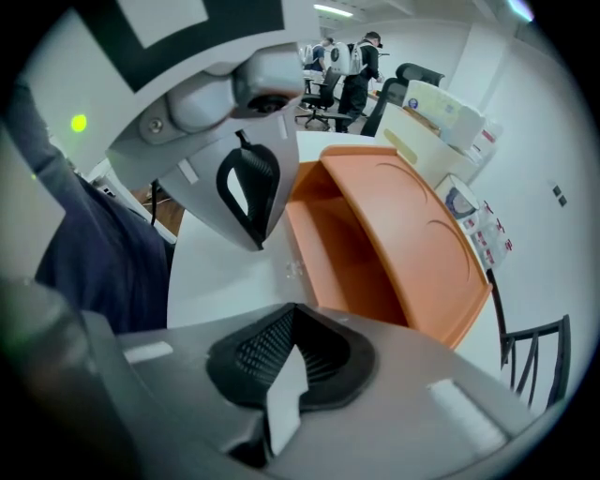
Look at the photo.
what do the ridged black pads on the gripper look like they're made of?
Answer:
rubber or soft plastic
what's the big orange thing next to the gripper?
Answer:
it's a storage bin with a lid or flap and an opening in it.
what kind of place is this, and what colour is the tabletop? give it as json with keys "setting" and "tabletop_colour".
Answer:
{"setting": "office or lab", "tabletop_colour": "white"}
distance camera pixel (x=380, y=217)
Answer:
around 13.3 cm
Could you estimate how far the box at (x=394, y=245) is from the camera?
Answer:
around 11.8 cm
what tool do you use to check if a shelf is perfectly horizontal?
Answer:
a spirit level
